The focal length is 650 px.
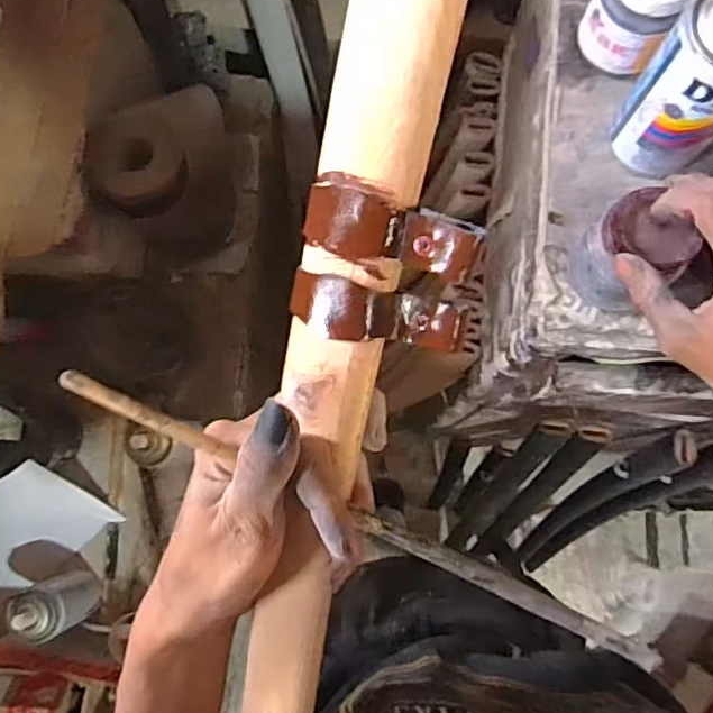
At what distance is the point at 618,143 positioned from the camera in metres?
0.490

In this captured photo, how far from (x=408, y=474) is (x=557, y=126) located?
1037 millimetres

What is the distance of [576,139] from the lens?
0.506 meters

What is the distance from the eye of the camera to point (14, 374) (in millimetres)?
779

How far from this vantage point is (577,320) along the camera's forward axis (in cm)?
47.7

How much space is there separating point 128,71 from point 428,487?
39.08 inches

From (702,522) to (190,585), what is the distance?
136.7 centimetres

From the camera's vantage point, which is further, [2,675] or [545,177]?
[2,675]

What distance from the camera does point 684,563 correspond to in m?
1.375

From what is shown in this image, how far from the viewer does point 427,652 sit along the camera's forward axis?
0.420 m

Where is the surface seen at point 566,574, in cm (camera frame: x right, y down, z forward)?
(43.5, 45.4, 134.6)

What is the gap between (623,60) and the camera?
0.485 m

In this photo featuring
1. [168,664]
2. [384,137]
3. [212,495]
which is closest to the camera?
[384,137]

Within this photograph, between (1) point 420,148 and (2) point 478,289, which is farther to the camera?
(2) point 478,289

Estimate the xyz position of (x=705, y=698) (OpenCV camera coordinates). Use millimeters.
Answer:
(711, 700, 1320)

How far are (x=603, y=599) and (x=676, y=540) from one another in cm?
20.2

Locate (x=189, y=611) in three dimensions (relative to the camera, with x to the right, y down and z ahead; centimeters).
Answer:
(-7.0, 10.7, 26.5)

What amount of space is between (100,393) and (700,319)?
1.056 ft

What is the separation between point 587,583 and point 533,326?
3.435 ft

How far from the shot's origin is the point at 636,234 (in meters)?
0.414

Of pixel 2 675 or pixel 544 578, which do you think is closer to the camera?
pixel 2 675

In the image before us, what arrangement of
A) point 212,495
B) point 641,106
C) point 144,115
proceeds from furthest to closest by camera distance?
point 144,115
point 641,106
point 212,495

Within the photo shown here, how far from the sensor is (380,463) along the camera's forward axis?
1.428 m
